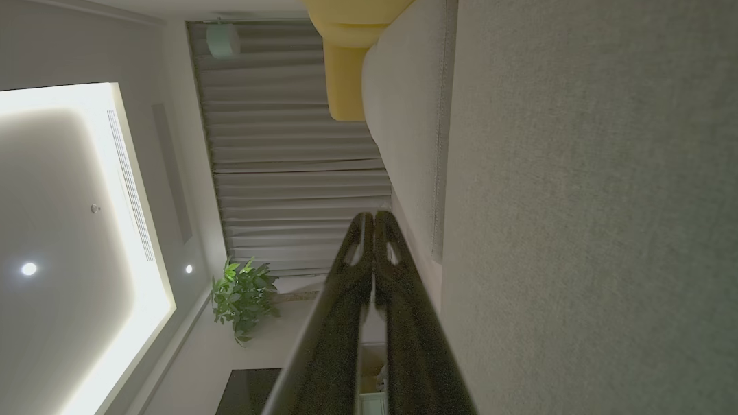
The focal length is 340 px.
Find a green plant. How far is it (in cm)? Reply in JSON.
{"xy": [243, 290], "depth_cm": 337.6}
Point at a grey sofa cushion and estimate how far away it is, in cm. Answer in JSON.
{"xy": [408, 60], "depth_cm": 70.3}
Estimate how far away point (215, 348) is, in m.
3.246
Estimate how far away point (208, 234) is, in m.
3.958
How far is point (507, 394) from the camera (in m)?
0.240
